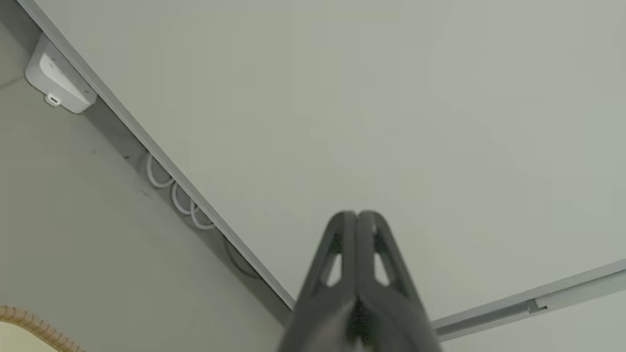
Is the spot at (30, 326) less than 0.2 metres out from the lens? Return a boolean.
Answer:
False
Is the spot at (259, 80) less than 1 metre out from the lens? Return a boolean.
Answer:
True
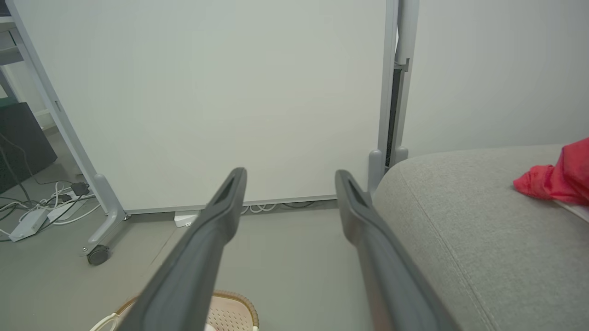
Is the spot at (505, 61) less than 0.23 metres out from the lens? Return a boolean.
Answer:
False
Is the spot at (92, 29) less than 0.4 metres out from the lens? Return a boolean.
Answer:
False
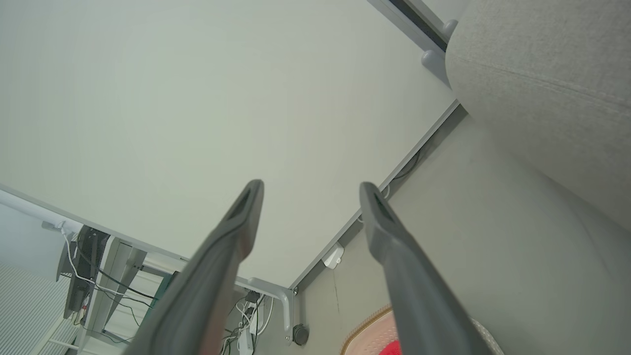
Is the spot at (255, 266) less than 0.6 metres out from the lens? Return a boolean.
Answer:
False
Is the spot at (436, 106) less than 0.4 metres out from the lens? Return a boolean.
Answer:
False
